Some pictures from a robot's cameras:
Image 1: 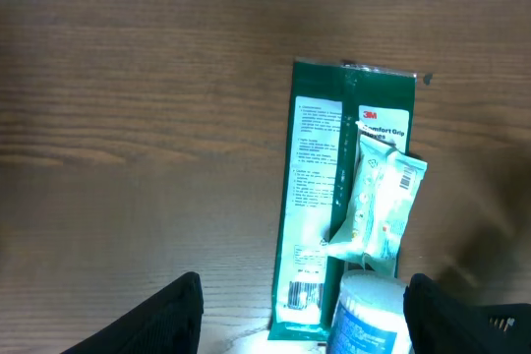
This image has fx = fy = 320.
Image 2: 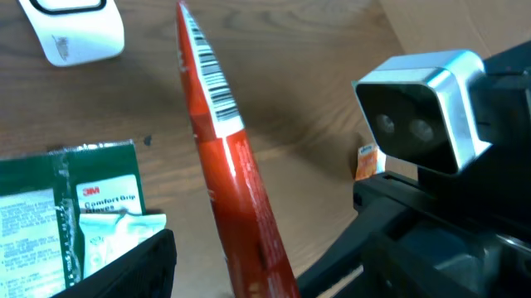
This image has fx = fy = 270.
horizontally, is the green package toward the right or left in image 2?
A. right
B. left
B. left
